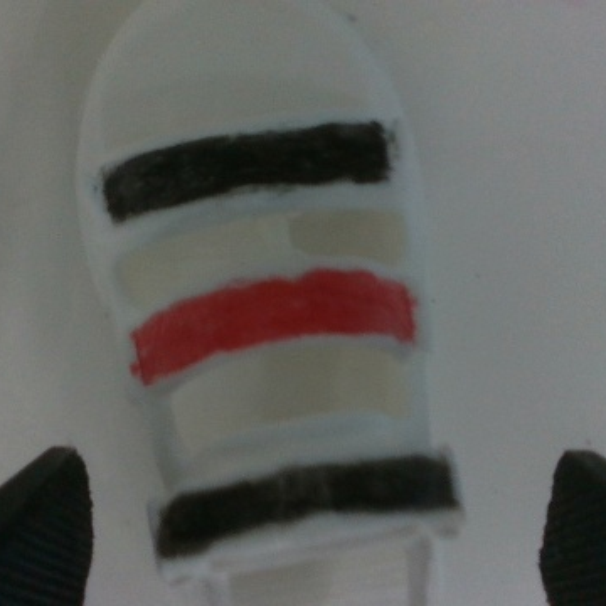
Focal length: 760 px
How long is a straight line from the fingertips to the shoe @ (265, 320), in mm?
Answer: Around 36mm
